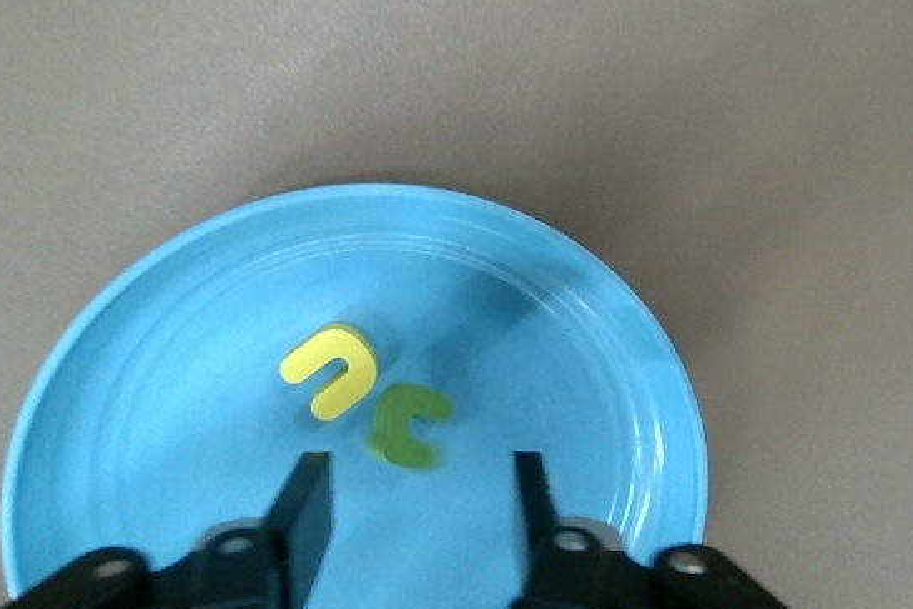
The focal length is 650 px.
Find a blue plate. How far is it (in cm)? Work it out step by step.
Location: (162, 430)
Endpoints: (24, 409), (695, 409)
Apparent size = 695 - 24 = 671 px
Real size ≈ 18.4 cm
Depth = focal length * real size / apparent size = 650 * 18.4 / 671 = 17.8 cm
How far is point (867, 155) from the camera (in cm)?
20.9
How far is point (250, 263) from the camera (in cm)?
17.9
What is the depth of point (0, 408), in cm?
18.6
